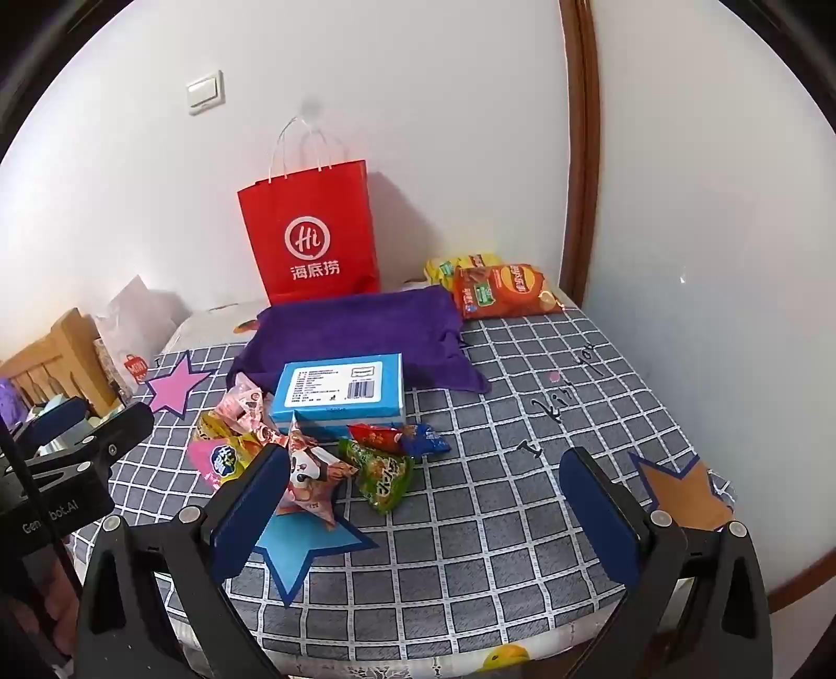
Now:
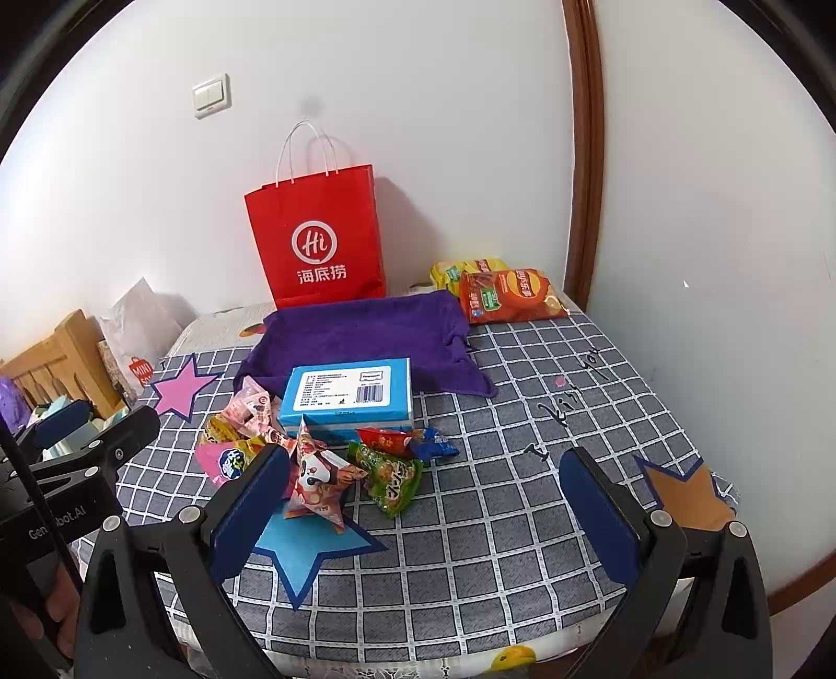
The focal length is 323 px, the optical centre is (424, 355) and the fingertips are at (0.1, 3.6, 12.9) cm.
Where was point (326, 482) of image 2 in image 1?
[316, 479]
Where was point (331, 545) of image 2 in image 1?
[322, 542]
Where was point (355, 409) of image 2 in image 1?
[346, 405]
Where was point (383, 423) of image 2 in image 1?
[374, 419]
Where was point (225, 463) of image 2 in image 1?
[217, 460]
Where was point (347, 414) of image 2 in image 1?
[338, 410]
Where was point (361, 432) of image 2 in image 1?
[352, 428]
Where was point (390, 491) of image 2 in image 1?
[380, 488]
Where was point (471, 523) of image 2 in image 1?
[463, 520]
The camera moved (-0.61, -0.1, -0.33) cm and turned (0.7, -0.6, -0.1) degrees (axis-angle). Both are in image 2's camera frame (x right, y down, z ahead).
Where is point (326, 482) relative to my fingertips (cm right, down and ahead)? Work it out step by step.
Match in image 1: (316, 479)
Lens distortion: small
Corrected for the turn = (316, 479) rotated by (-0.7, 0.6, 0.1) degrees = (319, 483)
Disparity in x = 319 - 326 = -7 px, too small to triangulate
Depth ~ 26.4 cm
Right of the camera ~ -8.8 cm
Down from the camera ~ 11.4 cm
From the fingertips = (right, down, depth) - fingertips = (-8.8, 11.4, 26.4) - (0.1, 3.6, 12.9) = (-8.9, 7.8, 13.5) cm
Between the fingers? no
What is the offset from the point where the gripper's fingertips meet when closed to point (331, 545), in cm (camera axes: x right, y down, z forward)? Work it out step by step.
Match in image 1: (322, 542)
Lens distortion: too large to triangulate
Depth ~ 26.4 cm
Right of the camera ~ -9.0 cm
Down from the camera ~ 18.4 cm
From the fingertips = (right, down, depth) - fingertips = (-9.0, 18.4, 26.4) - (0.1, 3.6, 12.9) = (-9.1, 14.8, 13.5) cm
Between the fingers? no
